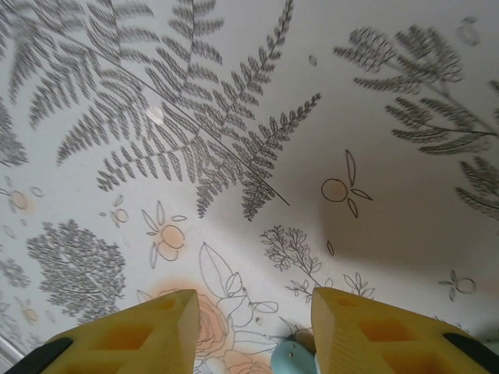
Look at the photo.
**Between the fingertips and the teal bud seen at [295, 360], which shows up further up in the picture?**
The fingertips

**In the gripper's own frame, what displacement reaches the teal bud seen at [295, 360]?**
1.5 cm right, 3.6 cm down, 0.6 cm forward

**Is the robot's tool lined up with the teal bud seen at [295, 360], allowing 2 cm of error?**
No

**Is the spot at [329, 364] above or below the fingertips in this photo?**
Below

